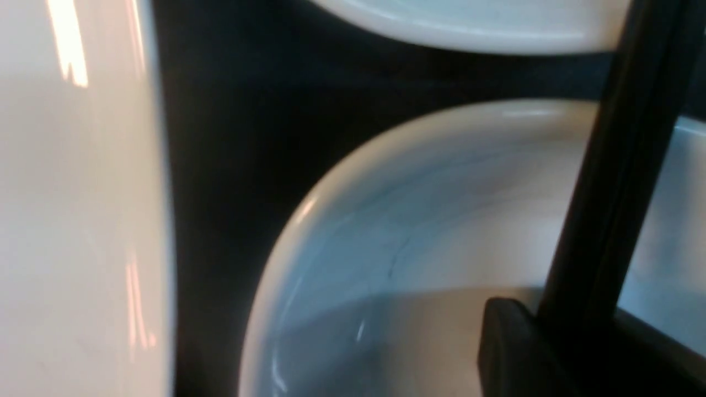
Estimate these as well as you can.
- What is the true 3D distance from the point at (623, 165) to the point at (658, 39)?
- 2.0 centimetres.
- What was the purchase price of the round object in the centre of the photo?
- The purchase price cannot be determined from the photo.
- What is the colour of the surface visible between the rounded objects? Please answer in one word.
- Black
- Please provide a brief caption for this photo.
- Pale dishes beneath a dark implement
